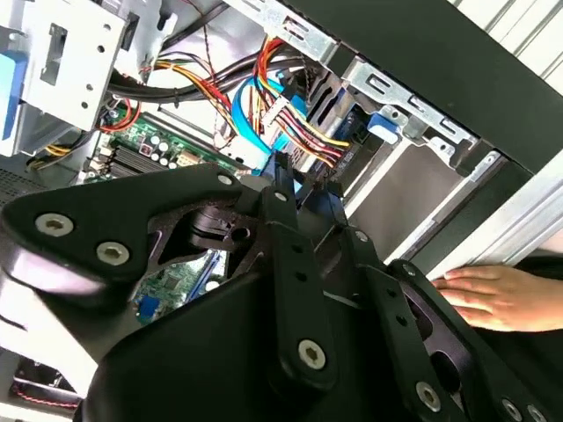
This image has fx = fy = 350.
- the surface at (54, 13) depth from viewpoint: 15 centimeters
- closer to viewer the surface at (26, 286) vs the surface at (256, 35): the surface at (26, 286)
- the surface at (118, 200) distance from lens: 8 centimeters
